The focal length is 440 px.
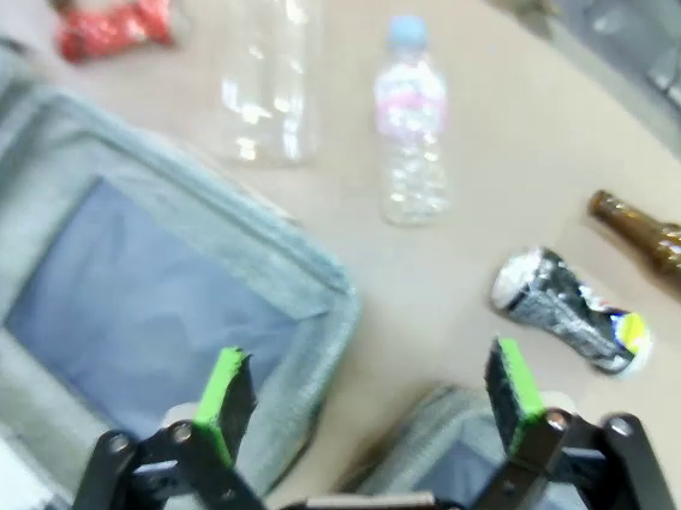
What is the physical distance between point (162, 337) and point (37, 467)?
142mm

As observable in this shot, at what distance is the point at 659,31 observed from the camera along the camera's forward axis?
1.296 meters

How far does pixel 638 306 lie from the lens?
1.092ft

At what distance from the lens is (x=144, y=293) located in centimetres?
32.2

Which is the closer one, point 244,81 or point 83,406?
point 83,406

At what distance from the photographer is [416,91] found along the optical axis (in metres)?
0.306

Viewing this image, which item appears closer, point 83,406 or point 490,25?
point 83,406

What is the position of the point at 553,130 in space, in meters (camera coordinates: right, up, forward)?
(0.195, 0.116, 0.360)

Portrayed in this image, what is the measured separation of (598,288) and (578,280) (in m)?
0.071

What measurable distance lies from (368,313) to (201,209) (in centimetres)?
15.1

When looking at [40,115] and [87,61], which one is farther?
[87,61]

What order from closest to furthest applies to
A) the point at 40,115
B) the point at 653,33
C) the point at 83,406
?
1. the point at 40,115
2. the point at 83,406
3. the point at 653,33

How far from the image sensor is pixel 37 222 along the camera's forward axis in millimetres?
310

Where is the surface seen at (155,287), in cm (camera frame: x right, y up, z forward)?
(-14.5, -2.5, 32.3)

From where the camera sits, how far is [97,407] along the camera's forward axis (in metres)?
0.303

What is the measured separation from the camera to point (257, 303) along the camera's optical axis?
32.3cm

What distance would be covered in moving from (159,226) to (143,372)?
0.117 meters

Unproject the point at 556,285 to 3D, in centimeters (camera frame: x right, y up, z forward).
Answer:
(15.0, -2.1, 27.8)

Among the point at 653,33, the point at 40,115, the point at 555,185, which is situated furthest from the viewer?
the point at 653,33

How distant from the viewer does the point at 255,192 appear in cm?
34.3

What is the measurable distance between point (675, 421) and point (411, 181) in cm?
34.9

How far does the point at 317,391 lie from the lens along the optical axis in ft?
0.738

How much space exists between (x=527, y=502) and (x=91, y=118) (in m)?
0.325
